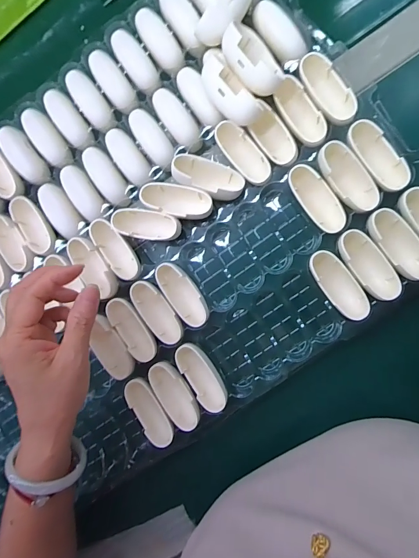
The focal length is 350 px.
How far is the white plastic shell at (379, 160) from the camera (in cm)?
30.8
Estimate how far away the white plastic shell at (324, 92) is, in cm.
31.3
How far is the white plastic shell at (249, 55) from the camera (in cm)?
30.8
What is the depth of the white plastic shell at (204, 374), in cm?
33.7
